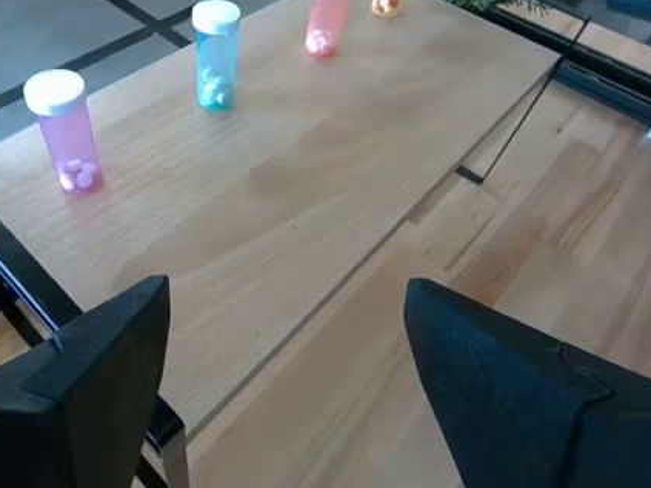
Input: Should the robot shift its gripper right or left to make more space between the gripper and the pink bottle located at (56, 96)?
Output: right
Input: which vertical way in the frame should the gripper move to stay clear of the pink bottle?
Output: down
